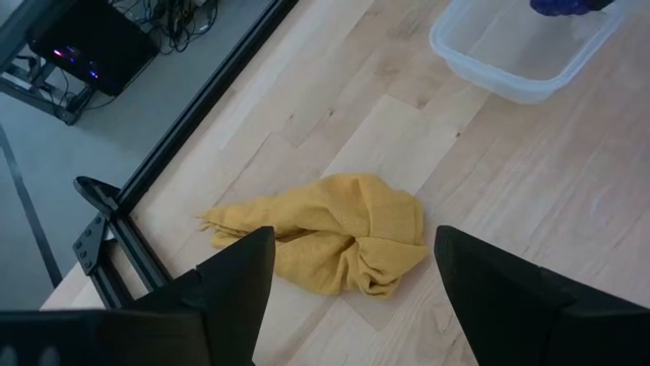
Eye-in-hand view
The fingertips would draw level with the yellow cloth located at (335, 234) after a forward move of 0.140 metres.
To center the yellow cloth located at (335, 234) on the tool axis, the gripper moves 0.004 metres to the left and 0.072 metres down.
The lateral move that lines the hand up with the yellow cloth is 0.004 metres to the left.
